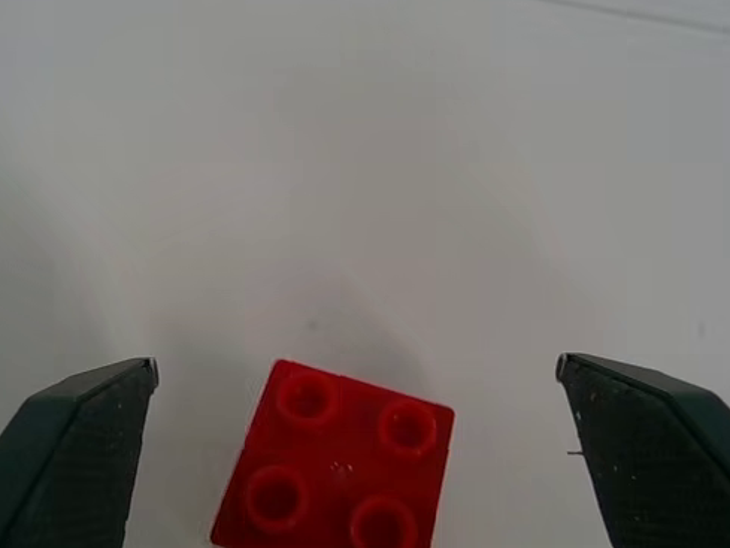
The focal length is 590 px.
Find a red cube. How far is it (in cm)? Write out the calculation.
Location: (336, 486)
Opposite edges: (242, 449), (436, 509)
Apparent size = √((436 - 242)² + (509 - 449)²) = 203 px
Actual size ≈ 3.4 cm
Depth = focal length · actual size / apparent size = 590 · 3.4 / 203 = 9.9 cm
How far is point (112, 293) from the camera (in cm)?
15.3
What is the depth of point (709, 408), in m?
0.07
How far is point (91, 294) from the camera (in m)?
0.15
